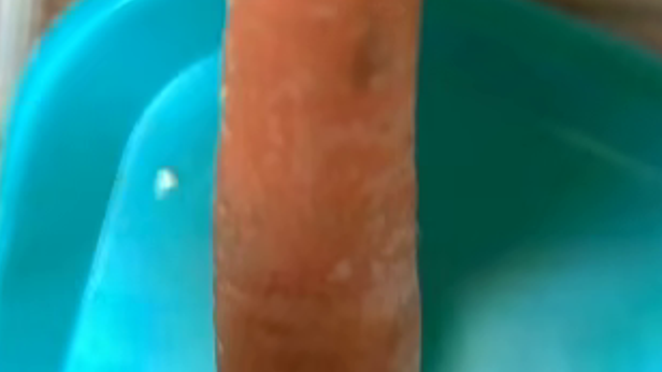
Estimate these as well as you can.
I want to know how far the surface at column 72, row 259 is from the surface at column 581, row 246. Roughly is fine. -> 91 millimeters
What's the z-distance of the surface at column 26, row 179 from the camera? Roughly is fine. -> 119 millimeters
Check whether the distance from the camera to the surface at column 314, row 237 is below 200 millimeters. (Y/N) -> Y
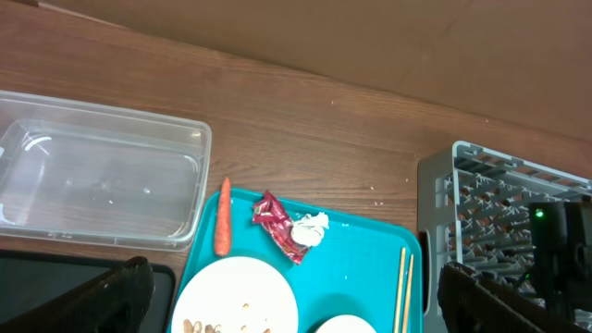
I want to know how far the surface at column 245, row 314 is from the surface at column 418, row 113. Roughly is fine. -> 580 millimeters
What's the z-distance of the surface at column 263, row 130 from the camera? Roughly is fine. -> 606 millimeters
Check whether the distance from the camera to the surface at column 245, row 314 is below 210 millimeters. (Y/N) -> N
